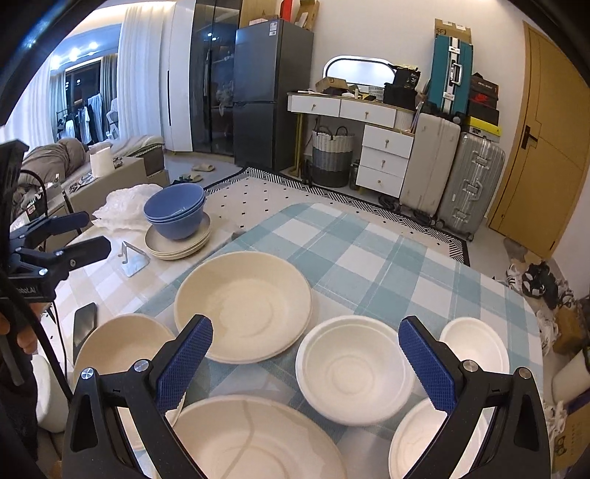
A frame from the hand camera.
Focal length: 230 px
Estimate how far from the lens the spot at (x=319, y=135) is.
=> 163.7cm
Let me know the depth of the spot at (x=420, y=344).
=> 8.2cm
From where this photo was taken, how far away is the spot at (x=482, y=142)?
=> 102.7cm
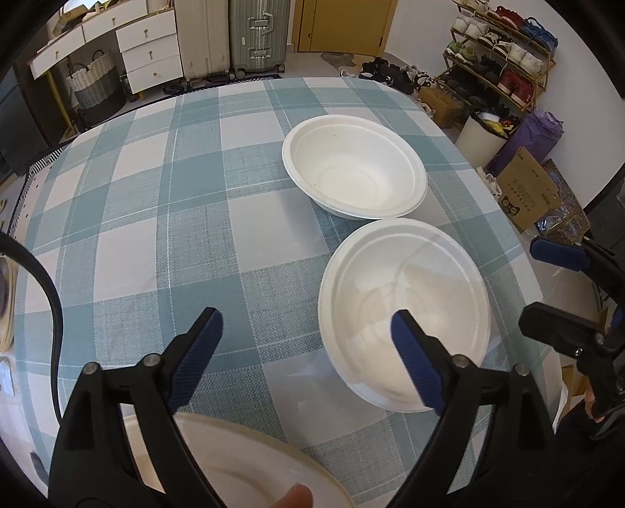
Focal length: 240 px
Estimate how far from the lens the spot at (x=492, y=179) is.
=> 95.0cm
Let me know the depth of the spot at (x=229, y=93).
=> 36.8cm
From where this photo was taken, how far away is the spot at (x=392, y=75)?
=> 155.5cm
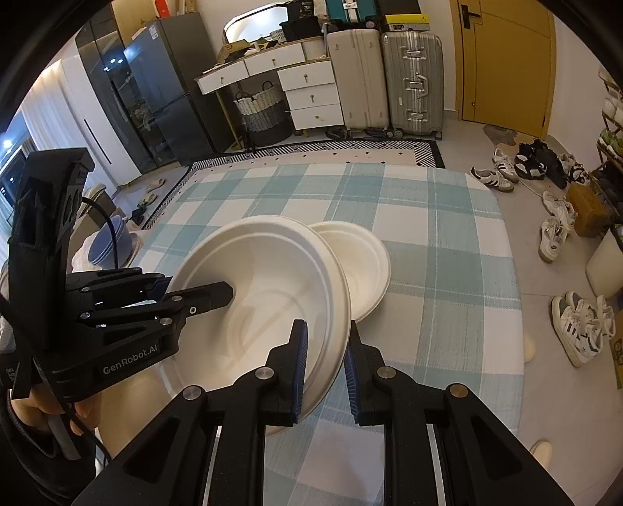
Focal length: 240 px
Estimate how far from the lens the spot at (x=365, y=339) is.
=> 25.0cm
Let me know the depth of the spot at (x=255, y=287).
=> 18.9cm
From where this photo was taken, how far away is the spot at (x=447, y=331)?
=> 23.6cm
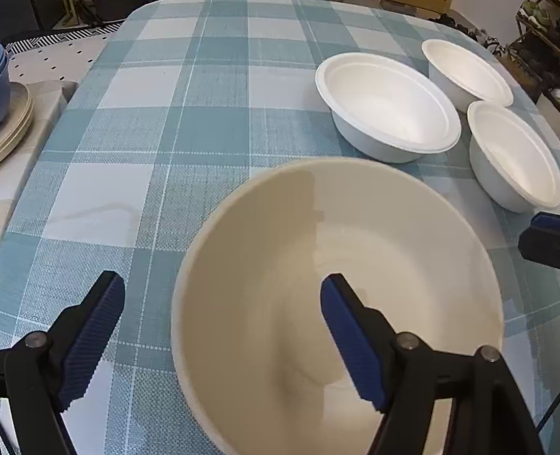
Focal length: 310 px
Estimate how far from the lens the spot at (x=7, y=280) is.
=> 18.4cm
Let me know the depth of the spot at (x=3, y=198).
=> 32.4cm
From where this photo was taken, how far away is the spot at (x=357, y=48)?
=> 43.2cm
